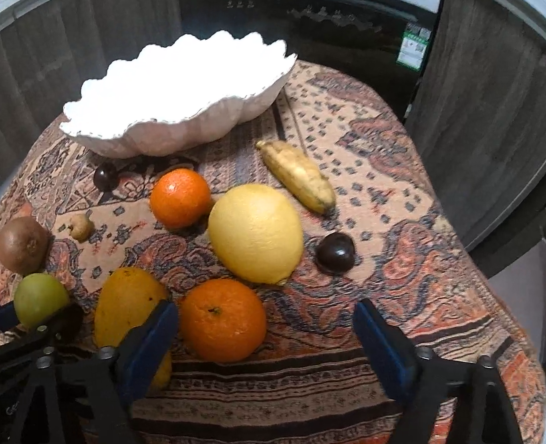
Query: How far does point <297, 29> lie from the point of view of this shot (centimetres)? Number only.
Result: 38.6
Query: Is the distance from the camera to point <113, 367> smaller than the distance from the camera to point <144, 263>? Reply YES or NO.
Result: YES.
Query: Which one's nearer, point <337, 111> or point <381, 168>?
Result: point <381, 168>
